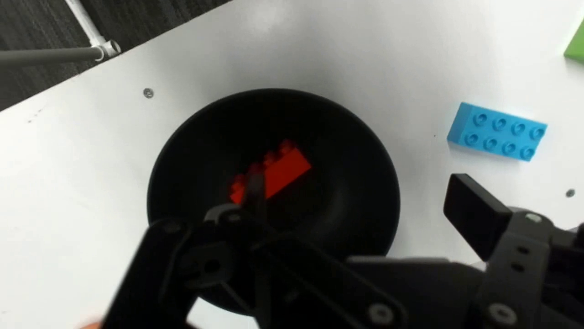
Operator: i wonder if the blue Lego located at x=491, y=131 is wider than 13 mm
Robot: Yes
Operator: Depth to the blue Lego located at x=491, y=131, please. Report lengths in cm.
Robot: 26.1
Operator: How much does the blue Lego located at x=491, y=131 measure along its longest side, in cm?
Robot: 6.8
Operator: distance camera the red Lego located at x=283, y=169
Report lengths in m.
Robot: 0.256
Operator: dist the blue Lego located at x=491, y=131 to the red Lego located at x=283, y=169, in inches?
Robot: 6.5
